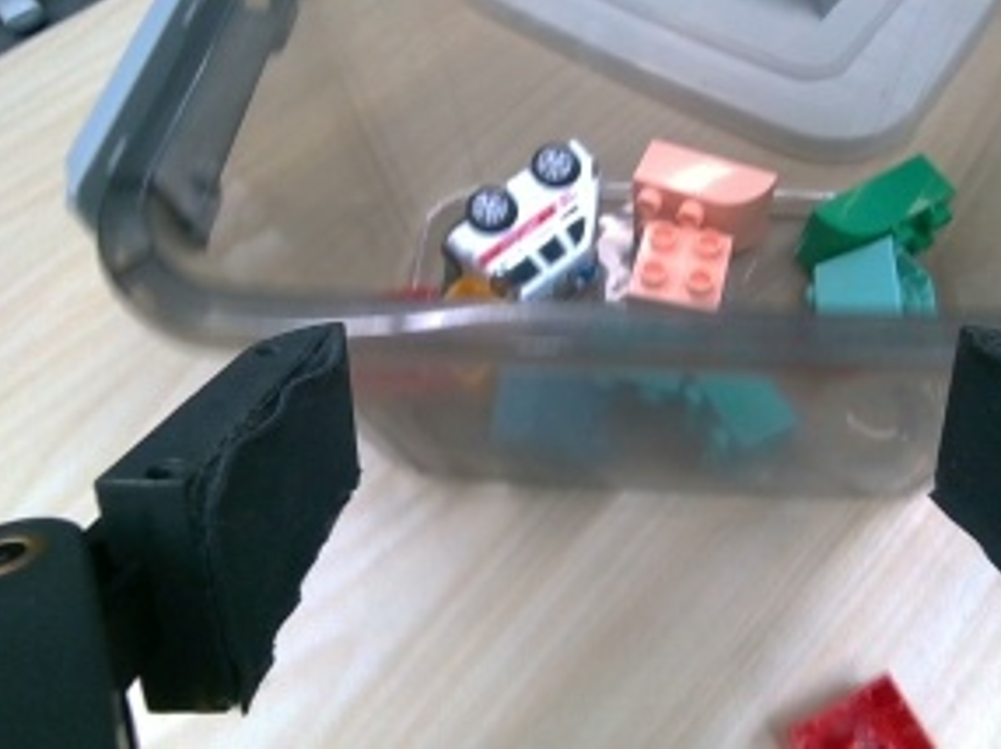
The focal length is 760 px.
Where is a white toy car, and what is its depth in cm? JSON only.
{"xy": [523, 243], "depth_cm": 25.5}
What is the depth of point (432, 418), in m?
0.208
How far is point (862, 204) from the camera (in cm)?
26.5
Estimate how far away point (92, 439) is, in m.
0.273
